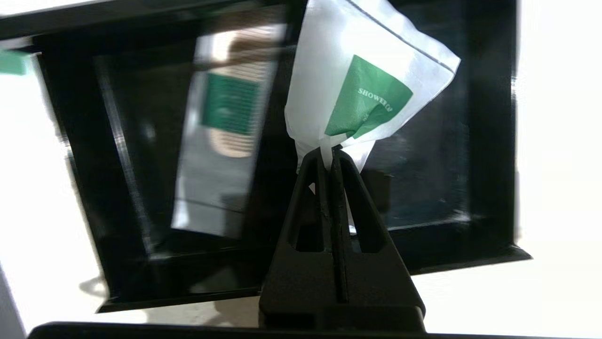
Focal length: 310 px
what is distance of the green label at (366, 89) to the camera 106 millimetres
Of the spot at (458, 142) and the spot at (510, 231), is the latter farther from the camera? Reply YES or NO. NO
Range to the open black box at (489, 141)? 154 millimetres
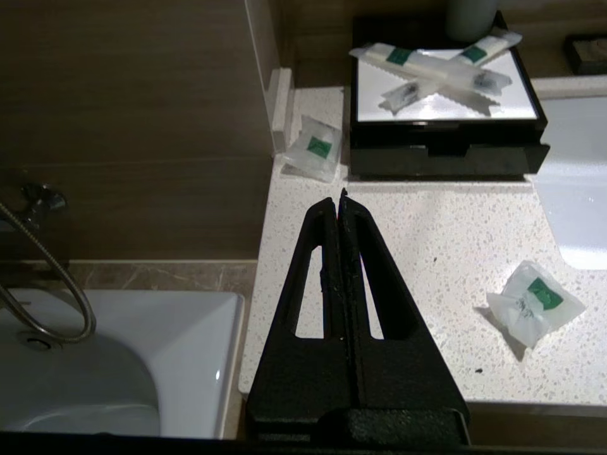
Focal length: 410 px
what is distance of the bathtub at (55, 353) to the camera 767 millimetres
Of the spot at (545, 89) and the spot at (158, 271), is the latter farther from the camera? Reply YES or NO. YES
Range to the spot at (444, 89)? 485 millimetres
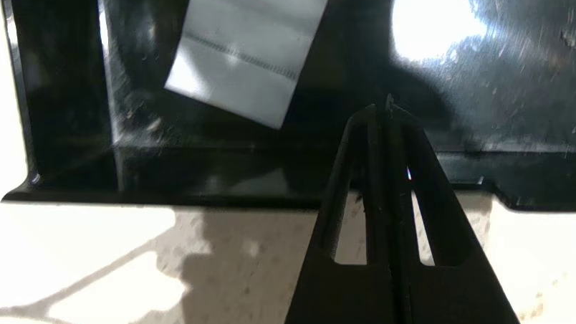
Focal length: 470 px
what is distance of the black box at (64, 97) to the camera 139 millimetres
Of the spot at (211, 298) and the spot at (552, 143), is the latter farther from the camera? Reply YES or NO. NO
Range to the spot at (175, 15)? 149 millimetres
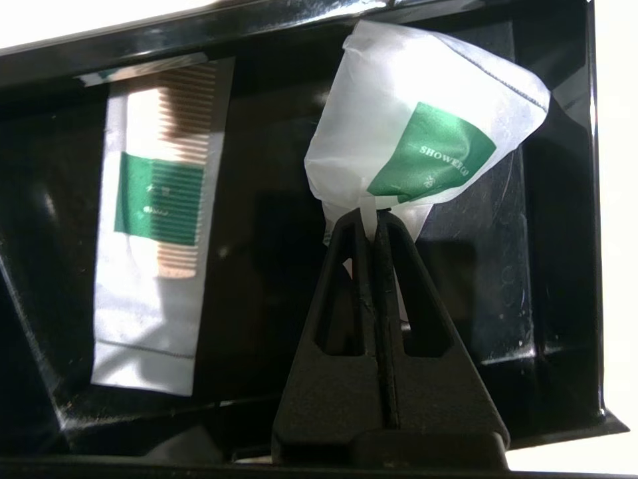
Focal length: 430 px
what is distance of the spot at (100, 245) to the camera 158 millimetres
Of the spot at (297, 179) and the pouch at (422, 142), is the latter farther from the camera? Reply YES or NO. NO
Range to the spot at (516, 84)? 114 millimetres
